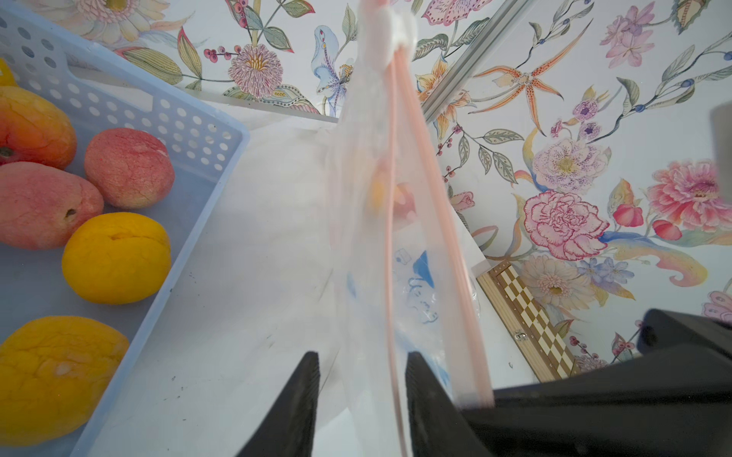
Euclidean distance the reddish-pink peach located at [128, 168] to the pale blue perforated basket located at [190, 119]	3.0 inches
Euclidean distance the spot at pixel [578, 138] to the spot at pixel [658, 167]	5.1 inches
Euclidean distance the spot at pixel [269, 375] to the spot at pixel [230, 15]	17.4 inches
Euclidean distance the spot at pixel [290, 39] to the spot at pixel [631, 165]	25.7 inches
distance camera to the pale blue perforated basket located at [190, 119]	10.4 inches
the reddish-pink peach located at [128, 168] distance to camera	8.6 inches
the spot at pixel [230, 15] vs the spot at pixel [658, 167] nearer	the spot at pixel [230, 15]
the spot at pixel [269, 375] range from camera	9.6 inches
